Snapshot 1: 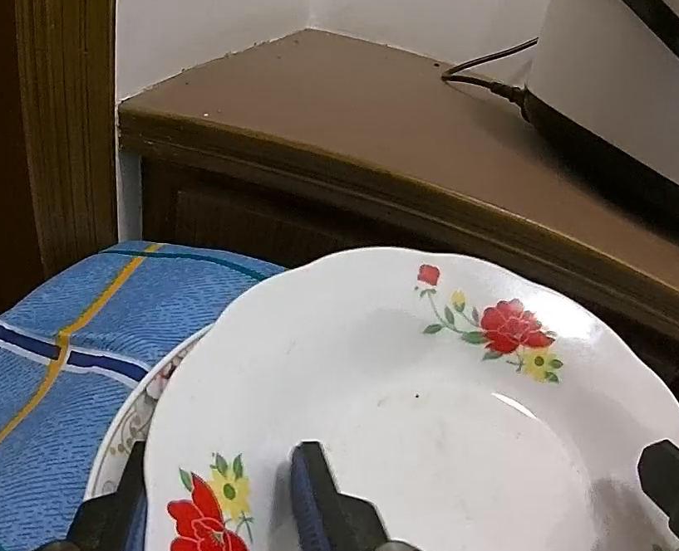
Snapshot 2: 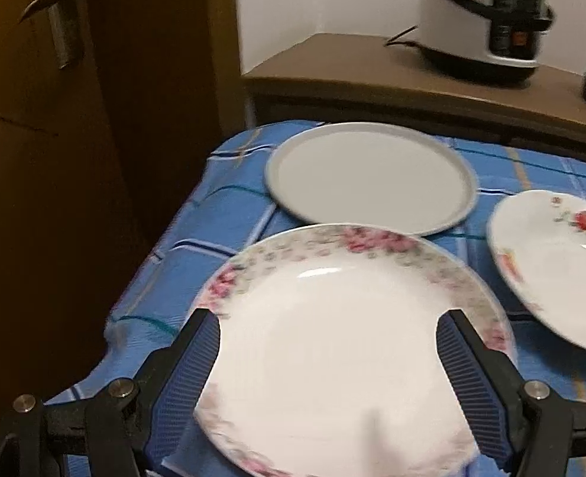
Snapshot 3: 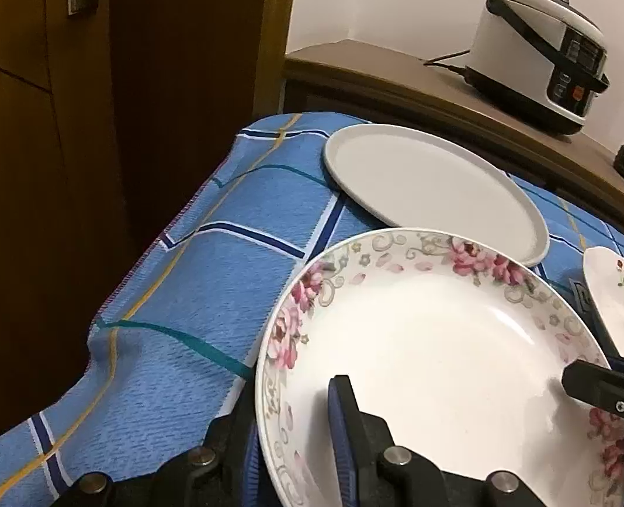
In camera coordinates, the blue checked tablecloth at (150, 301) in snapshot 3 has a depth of 6.2 in.
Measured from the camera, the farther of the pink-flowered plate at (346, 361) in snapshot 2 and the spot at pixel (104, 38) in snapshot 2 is the spot at pixel (104, 38) in snapshot 2.
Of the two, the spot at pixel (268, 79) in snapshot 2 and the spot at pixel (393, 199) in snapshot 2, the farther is the spot at pixel (268, 79) in snapshot 2.
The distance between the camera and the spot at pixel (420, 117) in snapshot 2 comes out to 16.9 in.
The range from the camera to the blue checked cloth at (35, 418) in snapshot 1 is 5.6 in.
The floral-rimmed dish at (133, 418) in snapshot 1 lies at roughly 4.3 in from the camera.
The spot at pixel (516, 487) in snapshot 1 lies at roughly 5.5 in from the camera.
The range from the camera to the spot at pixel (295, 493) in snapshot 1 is 3.9 in.
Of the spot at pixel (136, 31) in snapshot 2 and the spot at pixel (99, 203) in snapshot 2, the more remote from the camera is the spot at pixel (99, 203) in snapshot 2.
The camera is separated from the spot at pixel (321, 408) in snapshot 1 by 5.4 in.
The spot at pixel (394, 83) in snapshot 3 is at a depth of 14.8 in.
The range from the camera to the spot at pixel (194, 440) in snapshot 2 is 6.1 in.
